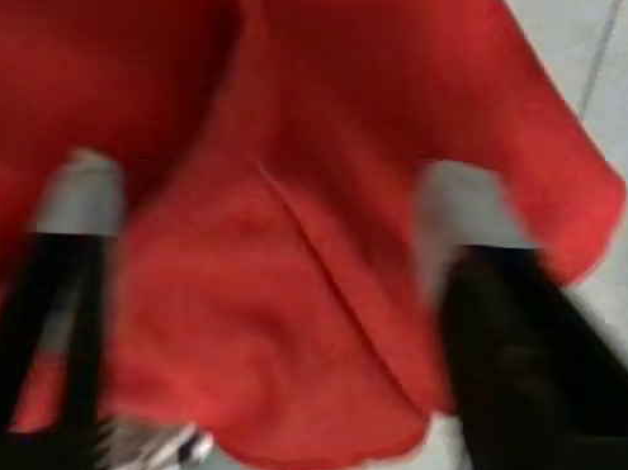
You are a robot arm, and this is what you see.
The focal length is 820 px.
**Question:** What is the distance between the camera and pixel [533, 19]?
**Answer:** 58.2 centimeters.

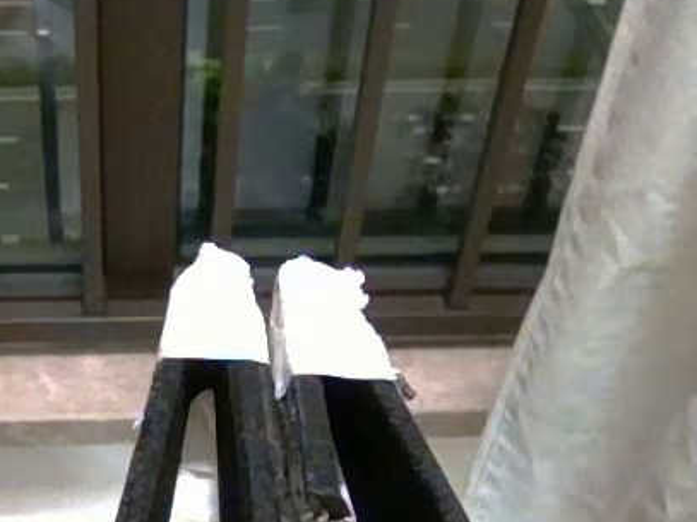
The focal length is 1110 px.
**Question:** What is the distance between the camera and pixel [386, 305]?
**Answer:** 114.8 centimeters.

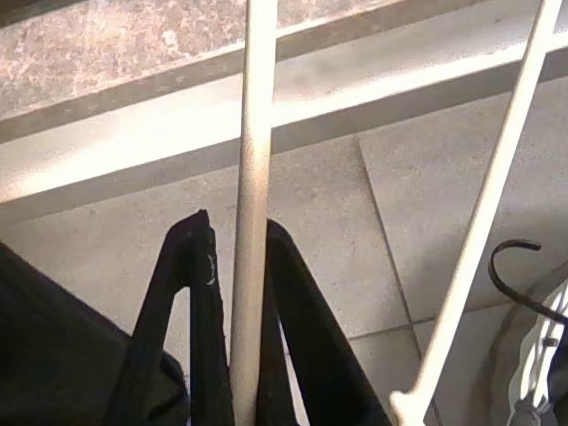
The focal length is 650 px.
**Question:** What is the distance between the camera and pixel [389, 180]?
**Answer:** 78.2 centimeters.

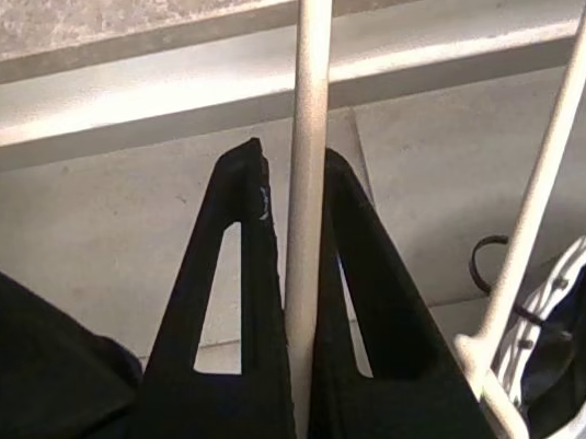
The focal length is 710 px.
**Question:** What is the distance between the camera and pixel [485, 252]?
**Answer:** 77.5 centimeters.

